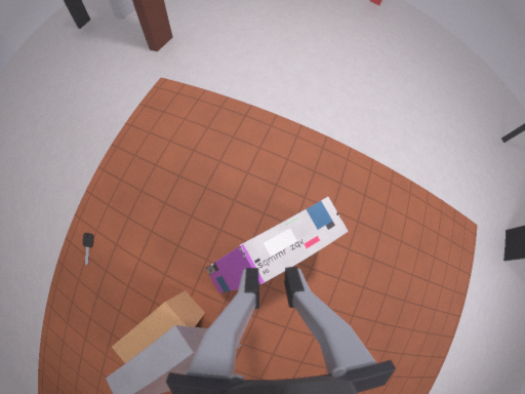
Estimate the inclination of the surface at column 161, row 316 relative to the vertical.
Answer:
Approx. 90°.
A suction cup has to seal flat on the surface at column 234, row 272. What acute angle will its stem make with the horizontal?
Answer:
Approx. 28°.
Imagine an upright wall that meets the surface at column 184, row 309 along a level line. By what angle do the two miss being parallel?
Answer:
Approx. 0°.
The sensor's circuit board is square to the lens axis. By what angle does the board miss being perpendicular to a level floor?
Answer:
Approx. 74°.
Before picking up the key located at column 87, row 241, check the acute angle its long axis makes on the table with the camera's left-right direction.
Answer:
Approx. 89°.
